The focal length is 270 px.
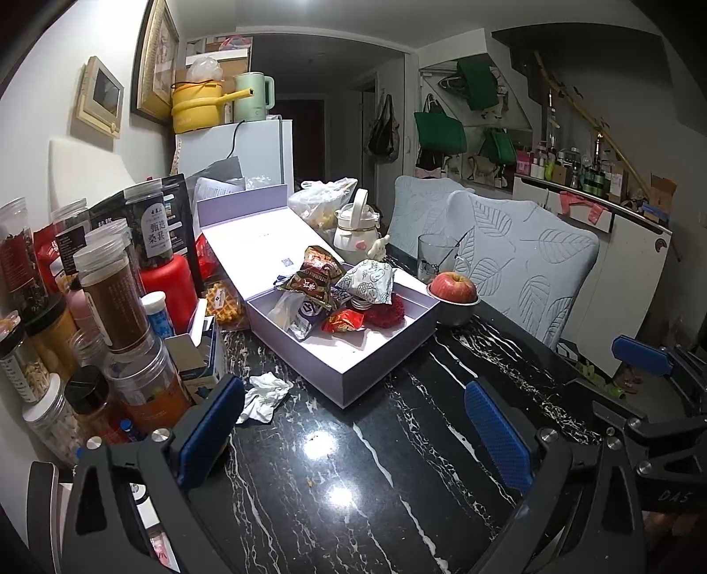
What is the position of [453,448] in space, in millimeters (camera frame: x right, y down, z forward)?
(111, 164, 250)

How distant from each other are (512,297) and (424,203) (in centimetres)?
59.4

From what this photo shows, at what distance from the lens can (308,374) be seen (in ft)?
1.10

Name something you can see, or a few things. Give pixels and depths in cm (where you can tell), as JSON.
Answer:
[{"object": "glossy black marble tabletop", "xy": [397, 464], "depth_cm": 23.9}, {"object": "crumpled tissue", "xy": [262, 393], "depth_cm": 30.1}, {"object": "lilac box", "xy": [354, 353]}]

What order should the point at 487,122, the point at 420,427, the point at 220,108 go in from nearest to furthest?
the point at 420,427, the point at 220,108, the point at 487,122

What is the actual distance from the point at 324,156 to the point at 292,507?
4.16m

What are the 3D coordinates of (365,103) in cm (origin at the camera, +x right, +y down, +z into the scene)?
(15.4, -235.5, 264.5)

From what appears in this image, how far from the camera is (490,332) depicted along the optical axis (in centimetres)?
43.4

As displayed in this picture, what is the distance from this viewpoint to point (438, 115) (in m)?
1.68

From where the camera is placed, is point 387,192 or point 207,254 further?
point 387,192

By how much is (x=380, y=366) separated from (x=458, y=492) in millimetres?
182

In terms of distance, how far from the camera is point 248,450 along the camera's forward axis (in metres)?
0.25

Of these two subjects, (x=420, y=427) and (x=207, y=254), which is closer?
(x=420, y=427)

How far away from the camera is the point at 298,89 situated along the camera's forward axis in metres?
2.87

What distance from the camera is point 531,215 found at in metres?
0.57

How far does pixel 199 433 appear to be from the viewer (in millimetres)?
70

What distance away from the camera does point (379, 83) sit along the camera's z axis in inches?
79.78

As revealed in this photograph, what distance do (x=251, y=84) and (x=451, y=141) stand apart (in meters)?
1.56
